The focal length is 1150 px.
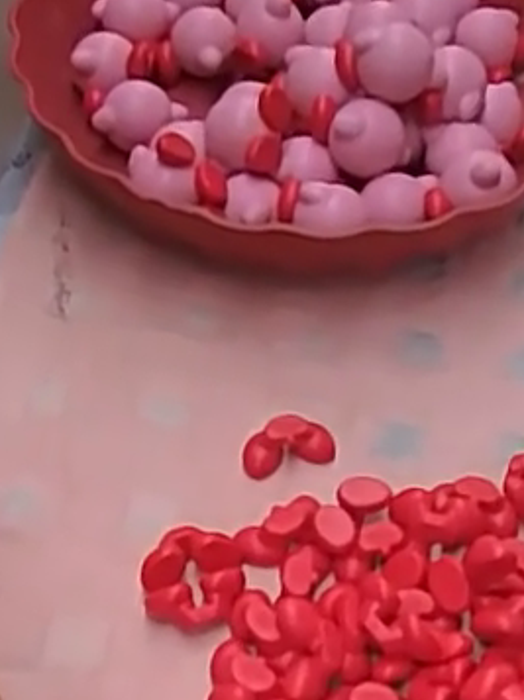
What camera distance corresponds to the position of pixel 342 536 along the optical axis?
36.4 centimetres

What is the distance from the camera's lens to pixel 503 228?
0.458 m

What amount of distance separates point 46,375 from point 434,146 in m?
0.177

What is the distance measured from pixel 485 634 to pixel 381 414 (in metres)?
0.099

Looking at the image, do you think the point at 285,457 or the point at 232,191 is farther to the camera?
the point at 232,191

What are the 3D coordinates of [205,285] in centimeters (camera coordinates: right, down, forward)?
(-2.2, -2.5, 45.0)

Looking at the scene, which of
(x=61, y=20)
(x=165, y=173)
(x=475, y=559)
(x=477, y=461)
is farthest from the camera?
(x=61, y=20)

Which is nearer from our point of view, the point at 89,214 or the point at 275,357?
the point at 275,357

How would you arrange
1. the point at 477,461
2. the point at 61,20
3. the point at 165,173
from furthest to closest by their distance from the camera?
the point at 61,20 → the point at 165,173 → the point at 477,461

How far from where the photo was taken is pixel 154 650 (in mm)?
353

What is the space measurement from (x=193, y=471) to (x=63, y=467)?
0.044m

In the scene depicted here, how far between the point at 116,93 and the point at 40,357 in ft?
0.401

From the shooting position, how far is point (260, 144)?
43.9 centimetres

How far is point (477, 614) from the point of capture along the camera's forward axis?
339 millimetres

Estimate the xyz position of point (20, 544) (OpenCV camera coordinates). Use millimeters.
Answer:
(-78, 63, 374)

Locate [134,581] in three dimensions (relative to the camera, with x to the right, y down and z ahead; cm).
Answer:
(-4.0, 7.4, 36.3)

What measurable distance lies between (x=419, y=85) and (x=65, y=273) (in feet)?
0.507

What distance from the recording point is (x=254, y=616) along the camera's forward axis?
1.144 feet

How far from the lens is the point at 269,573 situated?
369 millimetres

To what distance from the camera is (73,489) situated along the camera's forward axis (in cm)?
38.8

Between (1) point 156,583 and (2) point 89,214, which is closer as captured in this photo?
(1) point 156,583

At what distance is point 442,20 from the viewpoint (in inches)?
20.30

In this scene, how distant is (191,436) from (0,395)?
73 millimetres
